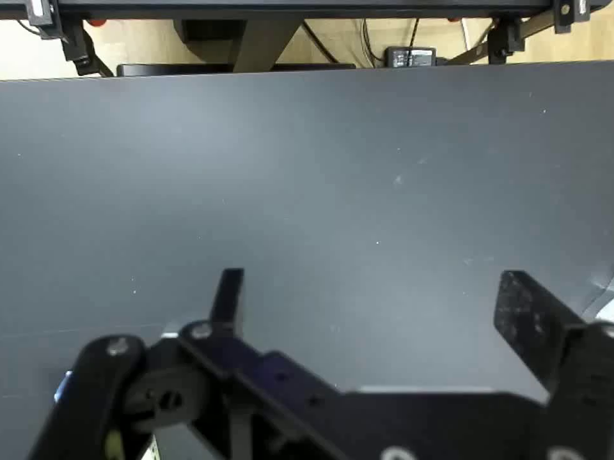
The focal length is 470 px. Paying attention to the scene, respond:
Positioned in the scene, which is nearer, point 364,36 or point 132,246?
point 132,246

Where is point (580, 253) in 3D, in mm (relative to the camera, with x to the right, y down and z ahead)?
(336, 30, 594)

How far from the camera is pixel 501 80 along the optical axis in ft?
1.790

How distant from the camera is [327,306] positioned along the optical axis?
527mm

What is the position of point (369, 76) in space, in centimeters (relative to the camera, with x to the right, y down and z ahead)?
(6.7, -16.6, 50.9)

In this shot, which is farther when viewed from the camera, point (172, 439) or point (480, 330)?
point (480, 330)

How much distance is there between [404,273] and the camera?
0.544m

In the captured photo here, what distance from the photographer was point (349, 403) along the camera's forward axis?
0.084 m

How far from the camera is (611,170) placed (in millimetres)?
592

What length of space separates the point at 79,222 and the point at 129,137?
0.098 metres

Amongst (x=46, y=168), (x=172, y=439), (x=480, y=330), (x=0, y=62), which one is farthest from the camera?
(x=0, y=62)

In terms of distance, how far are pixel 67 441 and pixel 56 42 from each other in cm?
133.9

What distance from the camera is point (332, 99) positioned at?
50.3 cm

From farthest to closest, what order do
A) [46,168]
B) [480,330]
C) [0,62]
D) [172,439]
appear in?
1. [0,62]
2. [480,330]
3. [172,439]
4. [46,168]

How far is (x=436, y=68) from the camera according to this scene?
52.7 cm

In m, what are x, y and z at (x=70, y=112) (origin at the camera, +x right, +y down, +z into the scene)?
(-0.230, -0.114, 0.445)

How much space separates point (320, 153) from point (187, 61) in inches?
33.97

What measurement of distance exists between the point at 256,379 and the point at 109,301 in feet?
1.417

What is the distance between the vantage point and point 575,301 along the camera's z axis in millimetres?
601

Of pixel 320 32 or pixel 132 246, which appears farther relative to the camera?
pixel 320 32

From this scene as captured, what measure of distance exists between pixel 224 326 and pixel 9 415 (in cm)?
47.4

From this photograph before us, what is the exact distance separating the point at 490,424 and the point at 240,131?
17.02 inches

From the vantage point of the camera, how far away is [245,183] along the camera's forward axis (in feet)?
1.612
